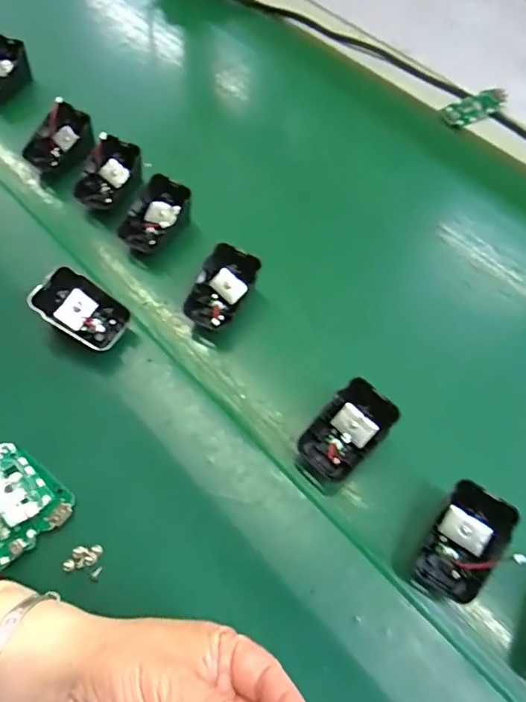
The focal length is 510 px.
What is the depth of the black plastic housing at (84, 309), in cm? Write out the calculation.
Endpoints: (38, 284), (118, 341)
Real size ≈ 7.6 cm
Size in pixels = √((118 - 38)² + (341 - 284)²) = 98 px
Distance from the camera = focal length × real size / size in pixels = 510 × 7.6 / 98 = 39.6 cm
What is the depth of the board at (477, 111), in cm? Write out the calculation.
Endpoints: (443, 120), (506, 94)
Real size ≈ 7.5 cm
Size in pixels = √((506 - 443)² + (120 - 94)²) = 68 px
Distance from the camera = focal length × real size / size in pixels = 510 × 7.5 / 68 = 56.2 cm
